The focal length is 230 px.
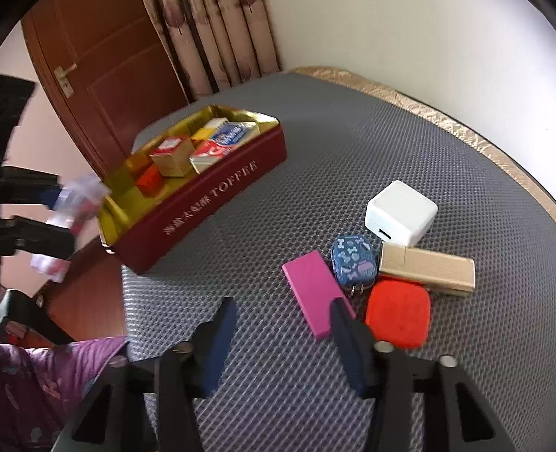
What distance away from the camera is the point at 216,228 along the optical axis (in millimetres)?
237

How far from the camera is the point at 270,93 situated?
0.475m

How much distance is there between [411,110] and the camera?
1.093ft

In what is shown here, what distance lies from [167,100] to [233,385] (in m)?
0.992

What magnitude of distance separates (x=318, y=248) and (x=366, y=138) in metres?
0.196

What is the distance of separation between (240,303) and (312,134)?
0.257m

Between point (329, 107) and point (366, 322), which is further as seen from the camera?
point (329, 107)

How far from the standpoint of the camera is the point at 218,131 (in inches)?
11.55

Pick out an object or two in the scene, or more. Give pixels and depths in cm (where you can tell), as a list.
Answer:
- white charger (400, 210): 17.0 cm
- blue patterned case (353, 259): 16.0 cm
- pink block (314, 289): 16.0 cm
- red case (399, 312): 13.2 cm
- tin (208, 198): 23.2 cm
- brown door (104, 64)

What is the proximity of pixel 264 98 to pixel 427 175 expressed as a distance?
0.380 meters

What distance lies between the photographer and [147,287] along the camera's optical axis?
20.7 centimetres

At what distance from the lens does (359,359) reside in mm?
70

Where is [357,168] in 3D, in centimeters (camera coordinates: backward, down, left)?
(-25.6, -6.9, -9.4)

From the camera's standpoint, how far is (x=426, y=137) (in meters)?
0.277

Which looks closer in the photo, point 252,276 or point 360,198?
point 252,276

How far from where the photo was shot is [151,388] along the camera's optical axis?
0.193 ft

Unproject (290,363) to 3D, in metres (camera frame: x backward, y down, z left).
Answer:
(-0.144, 0.099, -0.009)

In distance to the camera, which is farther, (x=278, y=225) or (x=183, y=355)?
(x=278, y=225)
